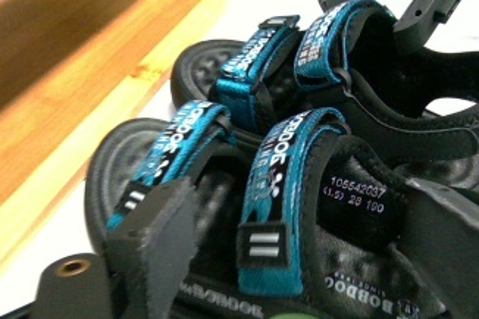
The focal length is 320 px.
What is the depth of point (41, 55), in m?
0.231
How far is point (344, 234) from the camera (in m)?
0.122
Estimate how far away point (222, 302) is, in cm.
11.5
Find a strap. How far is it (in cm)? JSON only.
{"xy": [269, 253], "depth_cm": 9.4}
